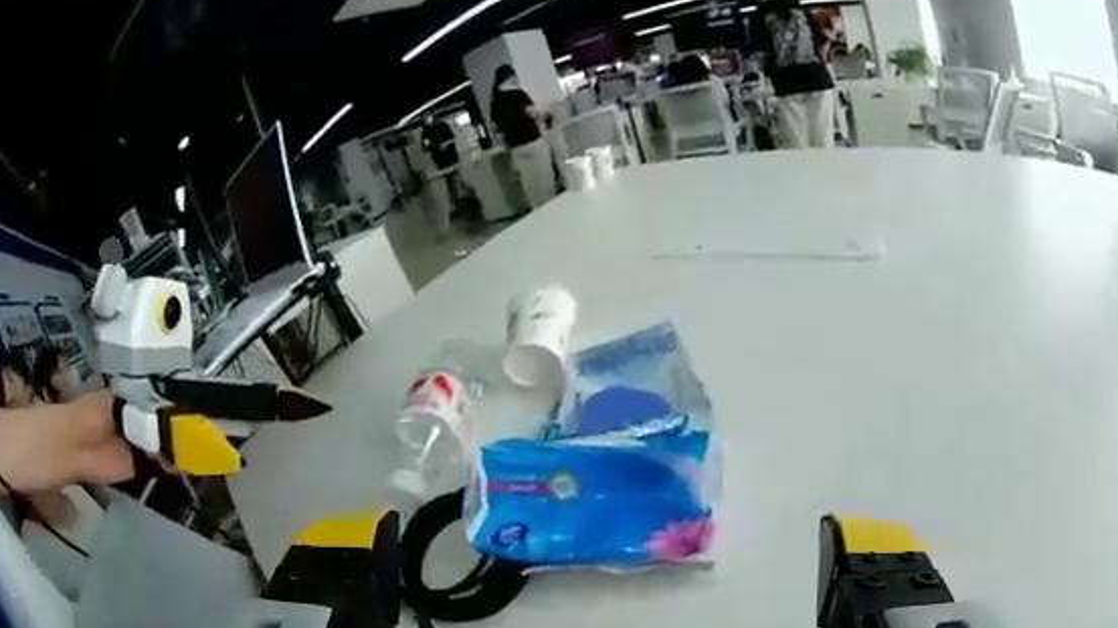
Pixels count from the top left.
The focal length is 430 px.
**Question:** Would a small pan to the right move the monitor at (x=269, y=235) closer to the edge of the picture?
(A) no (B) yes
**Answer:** (B) yes

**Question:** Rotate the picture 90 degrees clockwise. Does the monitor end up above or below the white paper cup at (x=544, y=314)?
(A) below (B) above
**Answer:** (B) above

